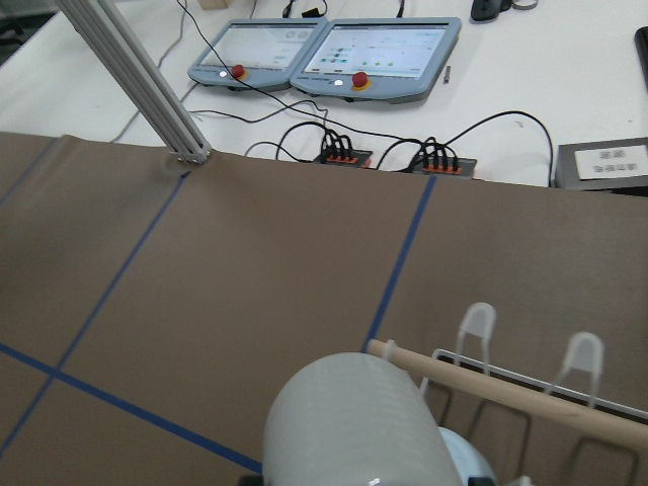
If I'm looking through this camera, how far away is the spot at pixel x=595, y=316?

Somewhere near 0.460 m.

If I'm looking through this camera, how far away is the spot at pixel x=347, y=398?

Somewhere near 0.152 m.

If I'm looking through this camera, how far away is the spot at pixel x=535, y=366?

Somewhere near 0.451 m.

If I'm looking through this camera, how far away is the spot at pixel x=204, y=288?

Somewhere near 0.627 m.

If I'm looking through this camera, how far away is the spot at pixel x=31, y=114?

Somewhere near 1.288 m.

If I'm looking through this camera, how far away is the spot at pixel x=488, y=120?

Somewhere near 0.776 m.

